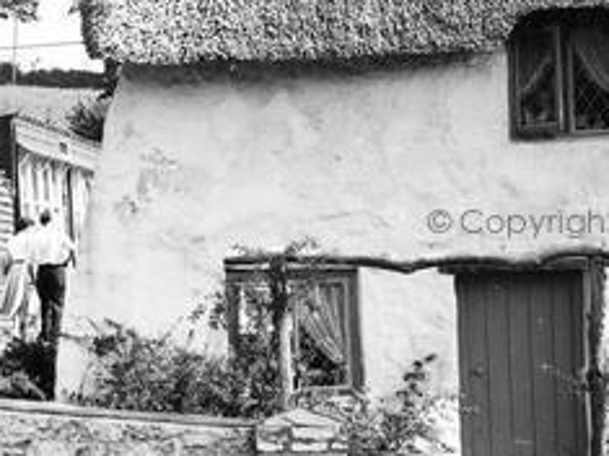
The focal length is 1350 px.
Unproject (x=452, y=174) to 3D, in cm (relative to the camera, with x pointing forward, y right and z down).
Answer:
(1218, 128, -47)

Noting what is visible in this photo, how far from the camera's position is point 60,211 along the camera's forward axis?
25197 mm

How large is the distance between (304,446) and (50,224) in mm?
7043

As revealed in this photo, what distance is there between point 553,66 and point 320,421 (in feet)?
16.7

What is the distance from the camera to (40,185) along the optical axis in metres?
23.9

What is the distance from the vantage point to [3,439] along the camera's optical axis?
9.08m

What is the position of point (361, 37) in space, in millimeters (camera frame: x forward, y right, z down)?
(11678, 472, -1626)

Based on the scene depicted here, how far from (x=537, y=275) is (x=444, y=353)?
110 cm

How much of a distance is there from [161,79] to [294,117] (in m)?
1.22

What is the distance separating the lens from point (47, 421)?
904cm

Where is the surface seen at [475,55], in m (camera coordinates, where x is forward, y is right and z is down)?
(12.11, 1.47, -1.51)

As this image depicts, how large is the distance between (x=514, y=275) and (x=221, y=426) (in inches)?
164

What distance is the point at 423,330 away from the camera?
1201cm

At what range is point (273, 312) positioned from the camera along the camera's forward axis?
10753 millimetres

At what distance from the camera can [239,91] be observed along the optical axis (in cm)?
1197

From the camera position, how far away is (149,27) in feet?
37.7

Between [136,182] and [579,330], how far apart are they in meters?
4.13

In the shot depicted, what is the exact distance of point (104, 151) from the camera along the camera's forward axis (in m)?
11.9
